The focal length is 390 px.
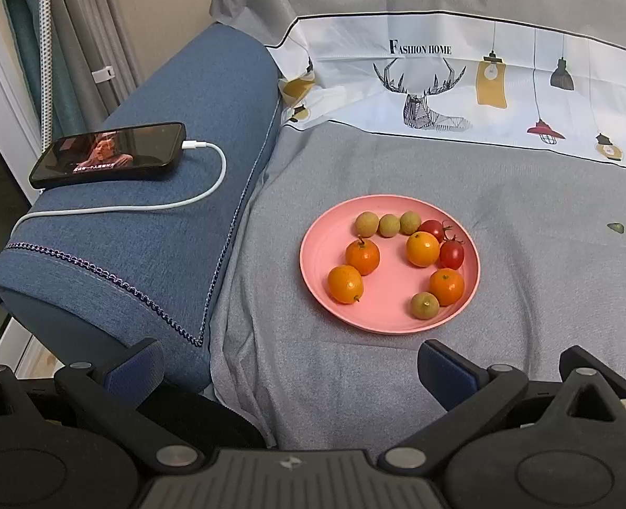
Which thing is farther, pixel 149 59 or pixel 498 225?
pixel 149 59

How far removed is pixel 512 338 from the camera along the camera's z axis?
0.360 metres

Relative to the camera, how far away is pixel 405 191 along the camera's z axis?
527 mm

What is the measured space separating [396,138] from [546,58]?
1.306 feet

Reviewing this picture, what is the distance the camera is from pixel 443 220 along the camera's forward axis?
1.491ft

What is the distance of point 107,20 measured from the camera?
0.772 m

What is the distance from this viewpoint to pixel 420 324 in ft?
1.234

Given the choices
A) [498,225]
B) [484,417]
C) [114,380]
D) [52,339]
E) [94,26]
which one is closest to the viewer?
[484,417]

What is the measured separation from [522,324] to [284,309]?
0.255 metres

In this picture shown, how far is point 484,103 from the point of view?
0.657m

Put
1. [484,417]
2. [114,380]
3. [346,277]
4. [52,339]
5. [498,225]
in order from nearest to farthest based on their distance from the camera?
[484,417]
[114,380]
[52,339]
[346,277]
[498,225]

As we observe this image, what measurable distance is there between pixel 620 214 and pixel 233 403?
0.594 m

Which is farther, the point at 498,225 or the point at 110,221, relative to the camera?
the point at 498,225

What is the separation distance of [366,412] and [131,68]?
3.450 feet

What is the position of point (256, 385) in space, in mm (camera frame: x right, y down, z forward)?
(-50, 119, 339)

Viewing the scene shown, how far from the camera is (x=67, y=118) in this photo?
70.8 centimetres

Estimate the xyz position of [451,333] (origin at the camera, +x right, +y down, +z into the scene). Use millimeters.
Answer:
(141, 79, 371)

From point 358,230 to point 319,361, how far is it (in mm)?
172

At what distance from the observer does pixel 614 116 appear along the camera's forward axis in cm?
59.9

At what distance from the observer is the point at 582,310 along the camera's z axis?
0.364 m

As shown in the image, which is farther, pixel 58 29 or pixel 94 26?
pixel 94 26

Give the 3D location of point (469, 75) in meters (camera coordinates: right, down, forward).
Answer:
(0.308, -0.345, 0.659)

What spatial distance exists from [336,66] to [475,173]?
1.149ft
